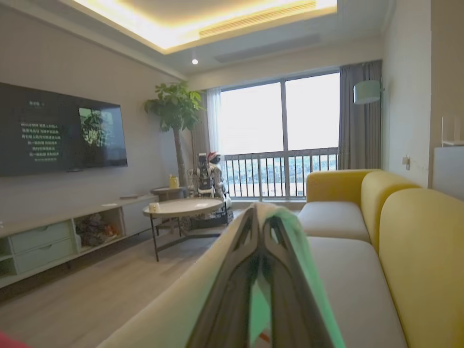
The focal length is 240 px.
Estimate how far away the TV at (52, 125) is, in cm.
215.1
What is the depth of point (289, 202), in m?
3.536
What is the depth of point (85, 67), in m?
2.468
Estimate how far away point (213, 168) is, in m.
2.922
